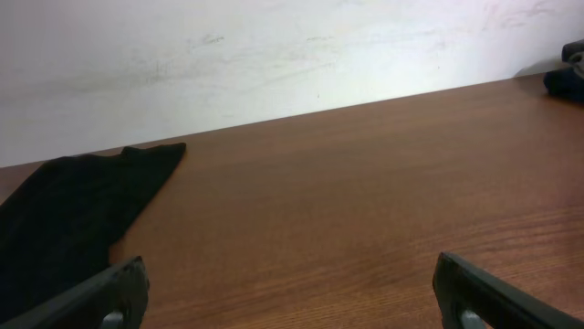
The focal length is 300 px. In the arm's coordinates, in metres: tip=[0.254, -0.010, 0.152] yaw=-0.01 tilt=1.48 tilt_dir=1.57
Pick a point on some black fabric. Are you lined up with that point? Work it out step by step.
Black fabric: pixel (74, 206)
Spot straight below the gripper: below the picture
Error right in the picture ≈ -0.327 m
Error up in the picture ≈ 0.257 m
Picture right, in the arm's axes = (cos(yaw), sin(yaw)) = (cos(-0.01), sin(-0.01)) = (1.000, -0.010)
Picture up, in the arm's axes = (-sin(yaw), cos(yaw)) = (0.010, 1.000)
Move = error right × picture right + error up × picture up = -0.327 × (1.000, -0.010) + 0.257 × (0.010, 1.000) = (-0.324, 0.260) m
Goal = tip + move = (0.254, -0.010) + (-0.324, 0.260) = (-0.070, 0.250) m
Length of the move = √((-0.324)² + 0.260²) = 0.415 m
Lined up (within 0.02 m)? 0.415 ≥ 0.02, so no
